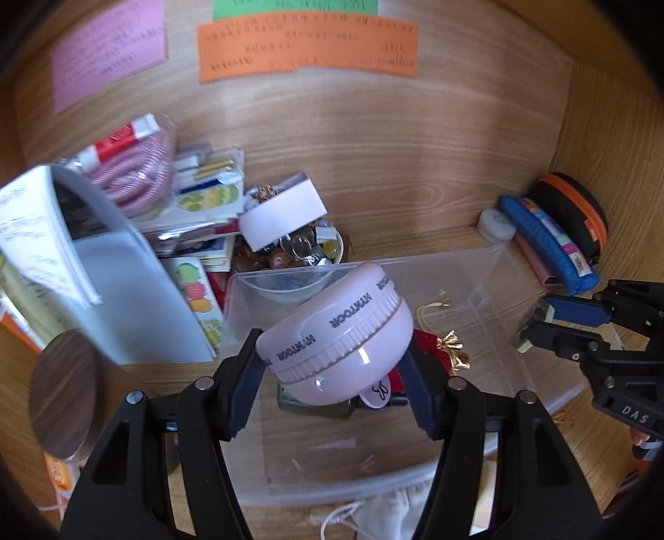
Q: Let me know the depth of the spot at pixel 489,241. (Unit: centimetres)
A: about 34 cm
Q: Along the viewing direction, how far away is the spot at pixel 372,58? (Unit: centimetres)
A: about 18 cm
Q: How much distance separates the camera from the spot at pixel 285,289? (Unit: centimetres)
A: about 21 cm
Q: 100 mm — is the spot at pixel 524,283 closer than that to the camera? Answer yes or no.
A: no
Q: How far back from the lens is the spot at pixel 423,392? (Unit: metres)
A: about 0.07 m
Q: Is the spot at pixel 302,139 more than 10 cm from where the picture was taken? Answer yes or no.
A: yes
